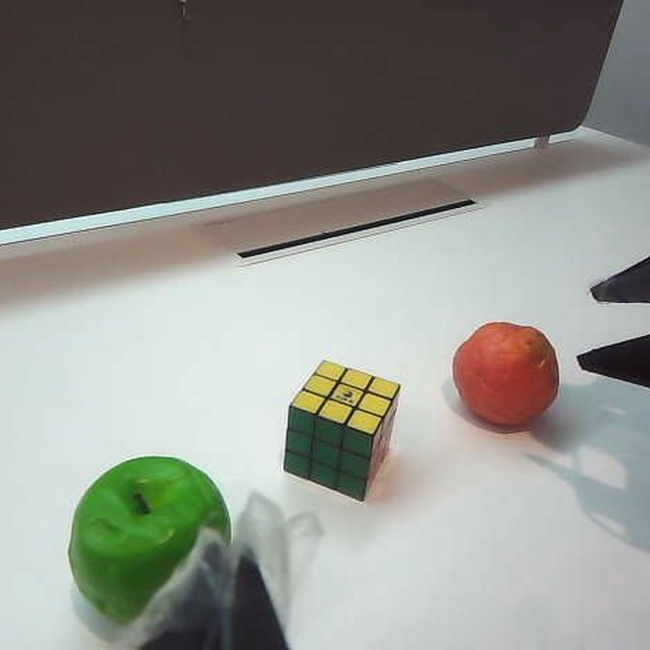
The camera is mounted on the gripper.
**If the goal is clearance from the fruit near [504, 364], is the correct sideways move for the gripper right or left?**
left

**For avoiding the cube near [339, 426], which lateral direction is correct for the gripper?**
left

